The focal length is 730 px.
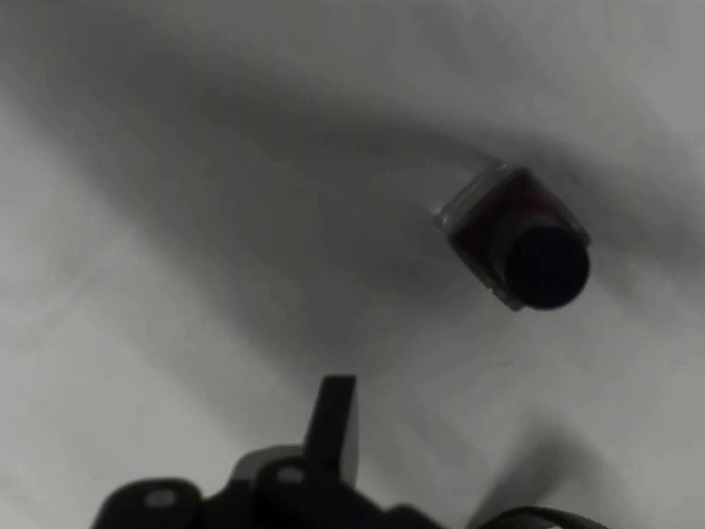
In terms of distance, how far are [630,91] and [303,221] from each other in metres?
0.103

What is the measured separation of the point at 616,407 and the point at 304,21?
5.94 inches

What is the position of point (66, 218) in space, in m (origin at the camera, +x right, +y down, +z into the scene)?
(-0.084, -0.013, 0.224)

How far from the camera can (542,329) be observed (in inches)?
8.75

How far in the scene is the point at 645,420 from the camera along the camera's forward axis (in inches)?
8.87

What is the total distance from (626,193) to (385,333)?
8.4 centimetres

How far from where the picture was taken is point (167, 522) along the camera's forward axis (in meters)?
0.103

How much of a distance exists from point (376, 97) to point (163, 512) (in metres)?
0.140

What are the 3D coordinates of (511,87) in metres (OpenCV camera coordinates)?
(0.046, -0.051, 0.209)

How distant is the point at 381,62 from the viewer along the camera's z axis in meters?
0.210

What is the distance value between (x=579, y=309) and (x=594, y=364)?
1.9 centimetres

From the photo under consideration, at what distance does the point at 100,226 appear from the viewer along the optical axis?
0.735 ft

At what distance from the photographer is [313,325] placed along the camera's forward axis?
8.92 inches

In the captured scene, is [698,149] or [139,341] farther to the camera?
[139,341]

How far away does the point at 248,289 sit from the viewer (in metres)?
0.226

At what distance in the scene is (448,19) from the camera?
0.206 meters

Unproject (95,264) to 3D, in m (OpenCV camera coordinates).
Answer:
(-0.077, 0.000, 0.227)

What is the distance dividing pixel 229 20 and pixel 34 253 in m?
0.090

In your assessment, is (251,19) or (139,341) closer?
(251,19)

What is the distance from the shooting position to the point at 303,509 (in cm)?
10.6
